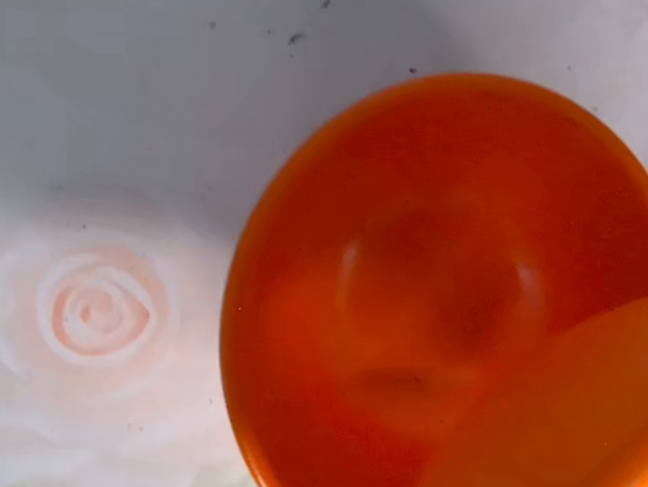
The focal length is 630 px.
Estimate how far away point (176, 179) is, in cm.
18.0
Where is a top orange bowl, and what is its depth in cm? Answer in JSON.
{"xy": [466, 216], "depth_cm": 18.0}
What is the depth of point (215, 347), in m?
0.187
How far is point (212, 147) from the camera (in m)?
0.181
